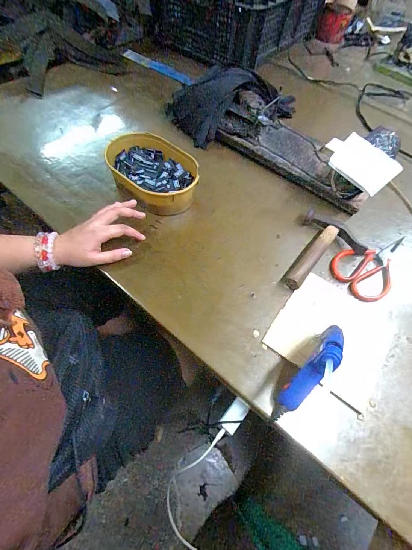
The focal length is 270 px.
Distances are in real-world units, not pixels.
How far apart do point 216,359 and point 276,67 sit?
0.937 m

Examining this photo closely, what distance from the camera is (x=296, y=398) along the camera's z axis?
1.137 feet

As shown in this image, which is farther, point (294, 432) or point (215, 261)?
point (215, 261)

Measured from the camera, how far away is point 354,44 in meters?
1.023

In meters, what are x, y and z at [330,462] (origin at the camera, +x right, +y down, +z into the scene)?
(0.153, 0.230, 0.336)

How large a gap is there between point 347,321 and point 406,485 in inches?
8.17

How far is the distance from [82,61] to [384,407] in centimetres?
99.2

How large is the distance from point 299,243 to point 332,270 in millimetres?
75

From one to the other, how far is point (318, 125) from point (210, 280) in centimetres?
81.1

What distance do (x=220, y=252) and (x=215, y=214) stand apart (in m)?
0.087

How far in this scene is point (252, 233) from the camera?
51.8 centimetres

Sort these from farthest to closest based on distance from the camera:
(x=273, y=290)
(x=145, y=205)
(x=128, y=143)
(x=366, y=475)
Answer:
(x=128, y=143), (x=145, y=205), (x=273, y=290), (x=366, y=475)

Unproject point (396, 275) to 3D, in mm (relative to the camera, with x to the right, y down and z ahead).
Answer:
(332, 0, 479)

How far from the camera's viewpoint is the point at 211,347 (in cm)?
39.9

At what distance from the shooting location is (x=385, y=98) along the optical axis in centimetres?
81.4

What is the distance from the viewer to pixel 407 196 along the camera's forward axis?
58.6 centimetres

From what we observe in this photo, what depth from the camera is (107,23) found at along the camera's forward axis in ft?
2.322

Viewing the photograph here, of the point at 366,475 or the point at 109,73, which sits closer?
the point at 366,475

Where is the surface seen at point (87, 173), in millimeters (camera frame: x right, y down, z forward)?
(-241, -207, 560)

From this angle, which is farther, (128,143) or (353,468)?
(128,143)

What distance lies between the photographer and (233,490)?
0.857m

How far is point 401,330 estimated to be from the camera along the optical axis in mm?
430

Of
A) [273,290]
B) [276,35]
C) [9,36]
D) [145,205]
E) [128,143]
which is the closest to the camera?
[273,290]
